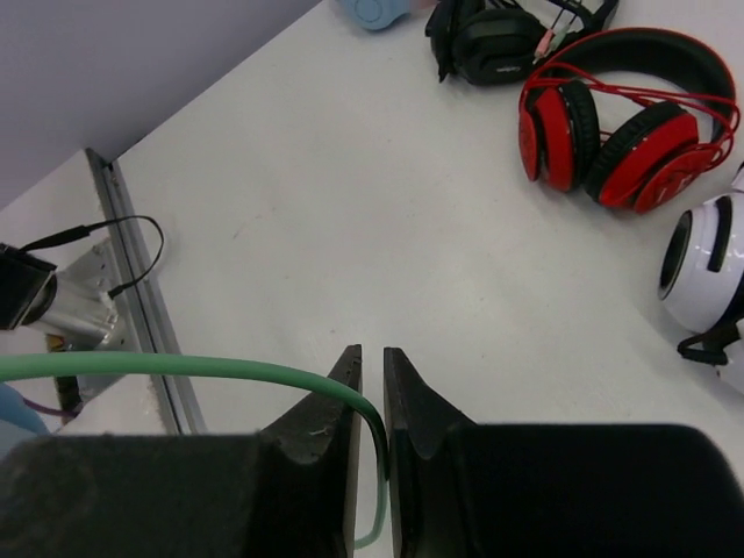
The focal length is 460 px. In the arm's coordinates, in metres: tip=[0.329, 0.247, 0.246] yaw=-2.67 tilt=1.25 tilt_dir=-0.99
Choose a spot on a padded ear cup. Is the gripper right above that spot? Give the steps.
Padded ear cup: at (577, 95)
Spot straight below the gripper: (472, 423)
Error right in the picture ~ 0.113 m
Error up in the picture ~ 0.233 m
Picture right, in the arm's axes = (cos(yaw), sin(yaw)) = (cos(-2.67), sin(-2.67)) = (-0.891, -0.454)
Picture up, in the arm's axes = (-sin(yaw), cos(yaw)) = (0.454, -0.891)
Move = error right * picture right + error up * picture up = 0.113 * (-0.891, -0.454) + 0.233 * (0.454, -0.891) = (0.005, -0.259) m
Goal = tip + move = (0.329, 0.247) + (0.005, -0.259) = (0.334, -0.012) m
Distance to move = sqrt(0.005**2 + (-0.259)**2) = 0.259 m
Lined up (within 0.02 m)? 0.259 >= 0.02, so no
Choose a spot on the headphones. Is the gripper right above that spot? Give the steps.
Headphones: at (646, 162)
Spot straight below the gripper: (472, 423)
Error right in the picture ~ 0.151 m
Error up in the picture ~ 0.169 m
Picture right, in the arm's axes = (cos(yaw), sin(yaw)) = (cos(-2.67), sin(-2.67)) = (-0.891, -0.454)
Picture up, in the arm's axes = (-sin(yaw), cos(yaw)) = (0.454, -0.891)
Move = error right * picture right + error up * picture up = 0.151 * (-0.891, -0.454) + 0.169 * (0.454, -0.891) = (-0.058, -0.219) m
Goal = tip + move = (0.329, 0.247) + (-0.058, -0.219) = (0.271, 0.028) m
Distance to move = sqrt((-0.058)**2 + (-0.219)**2) = 0.227 m
Lined up (within 0.02 m)? 0.227 >= 0.02, so no
